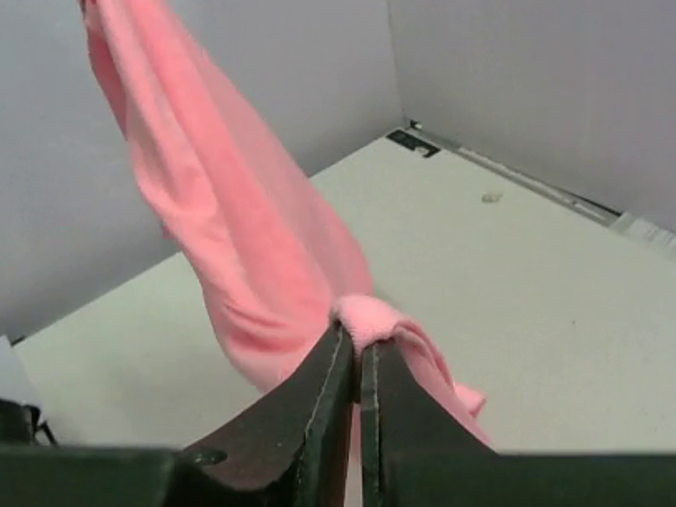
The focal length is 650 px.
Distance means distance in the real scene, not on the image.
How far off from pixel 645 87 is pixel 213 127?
2.055ft

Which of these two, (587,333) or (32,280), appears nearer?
(587,333)

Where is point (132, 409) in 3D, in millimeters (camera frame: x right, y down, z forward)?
(-241, 183, 780)

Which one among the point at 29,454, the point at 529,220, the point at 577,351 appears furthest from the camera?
the point at 529,220

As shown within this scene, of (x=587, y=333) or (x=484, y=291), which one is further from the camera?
(x=484, y=291)

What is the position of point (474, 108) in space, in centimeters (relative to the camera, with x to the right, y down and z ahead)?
(22.2, -23.4, 104.4)

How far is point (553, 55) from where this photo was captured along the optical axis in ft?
2.816

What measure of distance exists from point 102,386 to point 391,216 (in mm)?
454

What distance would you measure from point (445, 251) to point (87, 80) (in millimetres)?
516

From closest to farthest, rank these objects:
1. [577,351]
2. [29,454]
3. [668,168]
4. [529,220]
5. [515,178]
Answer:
[29,454]
[577,351]
[668,168]
[529,220]
[515,178]

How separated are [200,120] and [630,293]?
61.1cm

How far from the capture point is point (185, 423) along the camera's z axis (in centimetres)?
74.9

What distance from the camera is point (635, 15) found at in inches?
28.78

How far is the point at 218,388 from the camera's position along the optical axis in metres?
0.779

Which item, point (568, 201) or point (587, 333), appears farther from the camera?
point (568, 201)

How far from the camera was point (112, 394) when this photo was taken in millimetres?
802

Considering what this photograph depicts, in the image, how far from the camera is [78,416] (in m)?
0.786

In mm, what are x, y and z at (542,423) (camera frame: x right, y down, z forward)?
(212, 176, 658)

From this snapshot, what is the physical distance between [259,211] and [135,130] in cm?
9.6

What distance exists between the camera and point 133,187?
956mm

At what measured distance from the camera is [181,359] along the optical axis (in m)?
0.826

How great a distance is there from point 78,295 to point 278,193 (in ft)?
2.455

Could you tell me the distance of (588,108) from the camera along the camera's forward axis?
0.855m
